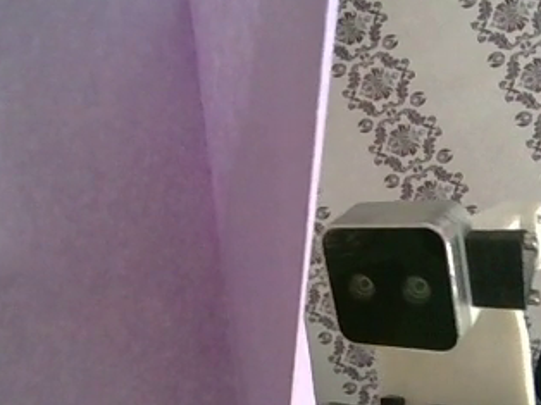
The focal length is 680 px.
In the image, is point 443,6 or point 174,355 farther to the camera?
point 443,6

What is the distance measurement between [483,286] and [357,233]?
4.0 centimetres

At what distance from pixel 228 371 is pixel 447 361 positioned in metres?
0.124

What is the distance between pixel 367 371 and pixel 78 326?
61.0cm

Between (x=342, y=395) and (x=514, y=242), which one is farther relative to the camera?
(x=342, y=395)

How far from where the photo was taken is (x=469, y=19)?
2.048ft

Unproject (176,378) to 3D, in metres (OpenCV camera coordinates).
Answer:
(-0.016, 0.031, 0.117)

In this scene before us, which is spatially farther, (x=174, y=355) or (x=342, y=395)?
(x=342, y=395)

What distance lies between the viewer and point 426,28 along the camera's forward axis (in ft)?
2.087

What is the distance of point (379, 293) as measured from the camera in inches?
8.19

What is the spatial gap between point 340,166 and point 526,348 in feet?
1.546

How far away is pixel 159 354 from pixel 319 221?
1.882 feet

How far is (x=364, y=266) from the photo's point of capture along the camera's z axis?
0.682ft

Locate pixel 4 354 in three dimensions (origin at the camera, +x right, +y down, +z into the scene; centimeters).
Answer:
(-4.4, 2.5, 11.2)

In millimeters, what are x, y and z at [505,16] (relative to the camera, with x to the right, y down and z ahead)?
(212, -167, 615)

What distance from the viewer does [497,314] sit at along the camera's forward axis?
209 millimetres

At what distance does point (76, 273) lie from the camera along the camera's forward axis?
115mm

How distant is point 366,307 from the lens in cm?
21.2

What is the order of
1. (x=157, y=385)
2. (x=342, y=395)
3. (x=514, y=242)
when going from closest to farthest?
(x=157, y=385), (x=514, y=242), (x=342, y=395)

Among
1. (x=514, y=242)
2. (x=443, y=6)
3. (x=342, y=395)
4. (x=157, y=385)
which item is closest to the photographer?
(x=157, y=385)

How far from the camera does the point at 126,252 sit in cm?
11.7

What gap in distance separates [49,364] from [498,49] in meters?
0.587

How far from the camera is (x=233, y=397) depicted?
4.66 inches
